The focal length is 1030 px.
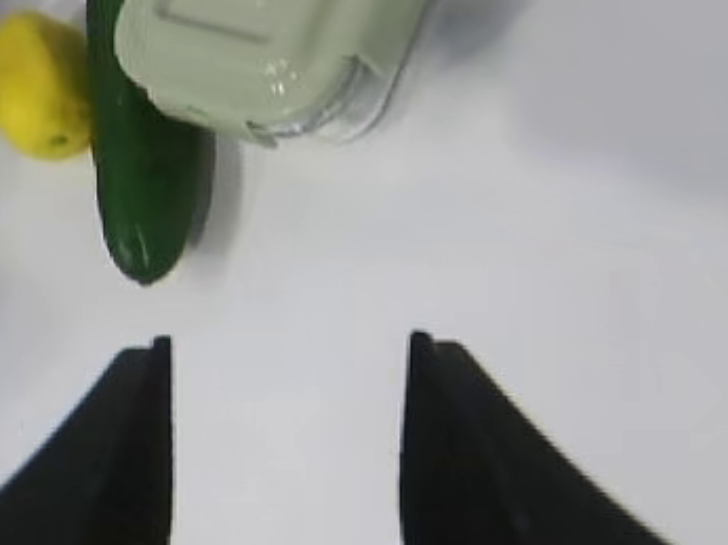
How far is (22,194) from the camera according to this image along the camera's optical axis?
43.7 centimetres

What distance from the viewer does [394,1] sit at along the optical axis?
0.316 metres

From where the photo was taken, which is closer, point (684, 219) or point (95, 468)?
point (95, 468)

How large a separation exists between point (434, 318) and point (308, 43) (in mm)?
97

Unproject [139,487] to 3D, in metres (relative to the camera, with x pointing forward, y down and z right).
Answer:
(0.100, 0.021, -0.021)

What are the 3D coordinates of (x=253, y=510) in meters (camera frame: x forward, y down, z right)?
(0.354, 0.080, -0.037)

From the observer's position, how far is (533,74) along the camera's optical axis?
34.0cm

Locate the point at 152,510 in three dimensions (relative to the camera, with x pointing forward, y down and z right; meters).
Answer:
(0.107, 0.024, -0.022)

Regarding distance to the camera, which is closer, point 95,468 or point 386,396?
point 95,468

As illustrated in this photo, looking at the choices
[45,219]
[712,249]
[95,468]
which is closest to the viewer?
[95,468]

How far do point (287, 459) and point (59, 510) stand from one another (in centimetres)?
27.3

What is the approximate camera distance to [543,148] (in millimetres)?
333

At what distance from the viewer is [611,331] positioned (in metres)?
0.311

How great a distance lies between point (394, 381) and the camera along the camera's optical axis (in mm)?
340

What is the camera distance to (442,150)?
1.145ft

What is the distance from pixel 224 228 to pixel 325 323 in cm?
5.9

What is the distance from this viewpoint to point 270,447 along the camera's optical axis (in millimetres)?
356

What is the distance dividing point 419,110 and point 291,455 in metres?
0.125

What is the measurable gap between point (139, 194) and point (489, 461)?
287mm

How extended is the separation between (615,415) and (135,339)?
0.181 meters

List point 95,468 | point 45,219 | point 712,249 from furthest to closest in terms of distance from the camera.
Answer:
point 45,219
point 712,249
point 95,468

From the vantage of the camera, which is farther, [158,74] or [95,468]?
[158,74]

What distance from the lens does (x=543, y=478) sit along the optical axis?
0.090 m
